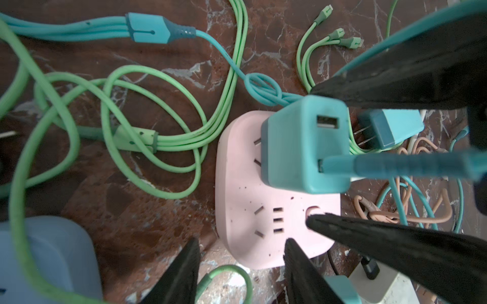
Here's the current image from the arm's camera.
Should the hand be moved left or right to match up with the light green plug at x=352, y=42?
Right, as far as I can tell.
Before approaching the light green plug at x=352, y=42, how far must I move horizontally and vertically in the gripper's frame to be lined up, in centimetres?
It's 13.1 centimetres right and 10.5 centimetres up in the gripper's frame.
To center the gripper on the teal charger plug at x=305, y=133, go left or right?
It's right for the teal charger plug at x=305, y=133.
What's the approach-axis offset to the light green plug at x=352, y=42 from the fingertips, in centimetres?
Looks like 16.8 centimetres.
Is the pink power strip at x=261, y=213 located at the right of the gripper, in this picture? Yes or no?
Yes.
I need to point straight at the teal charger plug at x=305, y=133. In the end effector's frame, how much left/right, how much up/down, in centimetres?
Shift 2.7 centimetres right and 6.2 centimetres up.
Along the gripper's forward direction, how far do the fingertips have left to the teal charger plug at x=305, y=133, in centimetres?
Close to 0.6 centimetres.
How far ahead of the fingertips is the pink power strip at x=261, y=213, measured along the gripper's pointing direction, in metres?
Close to 0.020 metres.
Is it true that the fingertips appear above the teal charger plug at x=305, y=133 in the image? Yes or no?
No.
